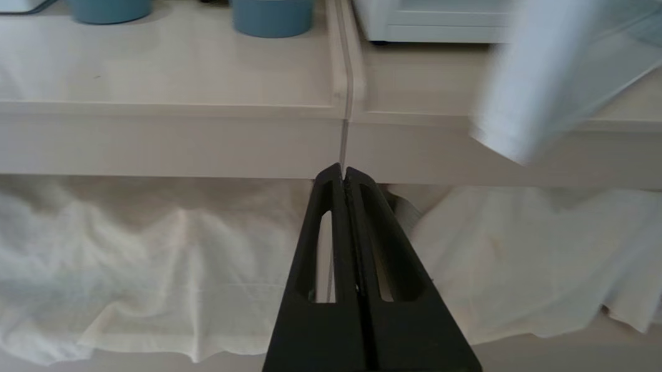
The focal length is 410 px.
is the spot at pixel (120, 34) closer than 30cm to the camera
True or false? False
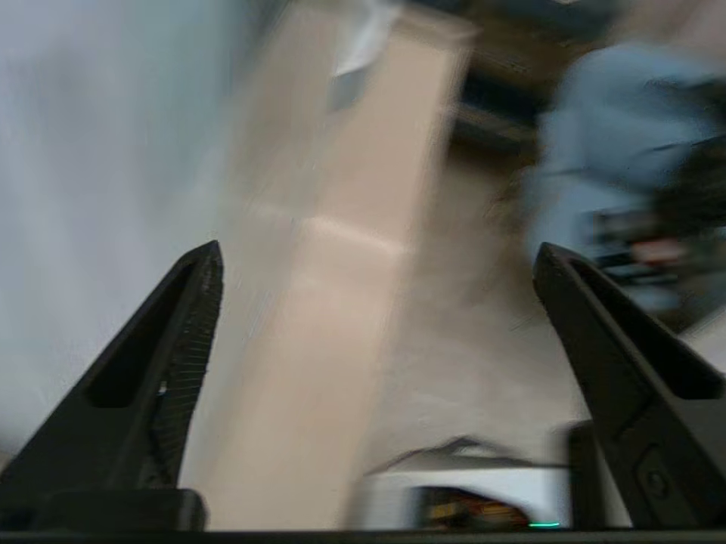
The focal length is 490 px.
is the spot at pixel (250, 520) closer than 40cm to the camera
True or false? True
